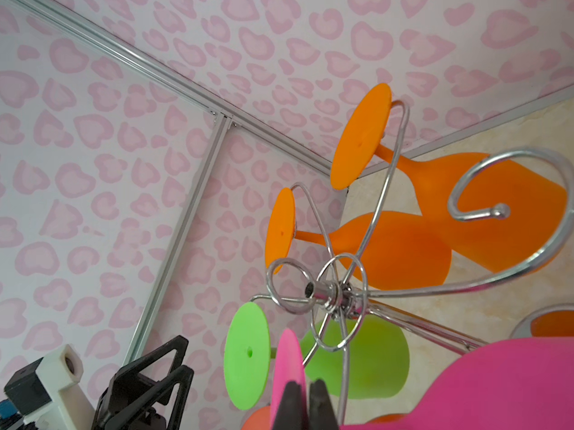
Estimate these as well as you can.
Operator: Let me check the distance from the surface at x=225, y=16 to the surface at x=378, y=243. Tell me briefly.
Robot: That's roughly 50.3 cm.
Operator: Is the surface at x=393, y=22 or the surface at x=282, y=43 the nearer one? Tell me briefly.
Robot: That would be the surface at x=393, y=22.
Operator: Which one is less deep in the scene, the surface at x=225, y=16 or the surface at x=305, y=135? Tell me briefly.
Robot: The nearer one is the surface at x=225, y=16.
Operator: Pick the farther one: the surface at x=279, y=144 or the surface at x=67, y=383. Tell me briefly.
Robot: Probably the surface at x=279, y=144.
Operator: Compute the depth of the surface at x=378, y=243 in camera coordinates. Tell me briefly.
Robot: That's 27.8 cm.
